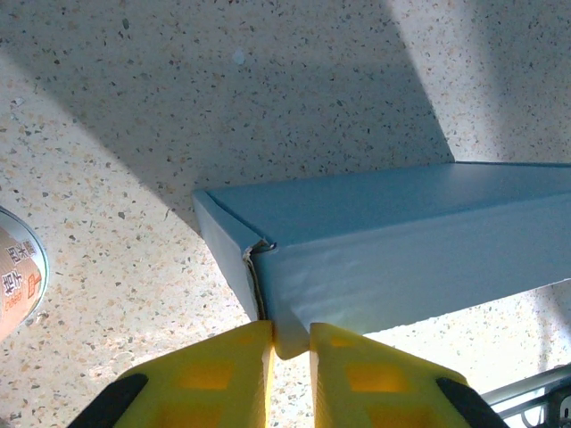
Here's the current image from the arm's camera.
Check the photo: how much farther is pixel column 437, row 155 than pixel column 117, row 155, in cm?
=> 7.6 centimetres
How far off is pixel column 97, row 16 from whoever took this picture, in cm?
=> 18.4 centimetres
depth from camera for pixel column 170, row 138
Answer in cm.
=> 20.2 centimetres
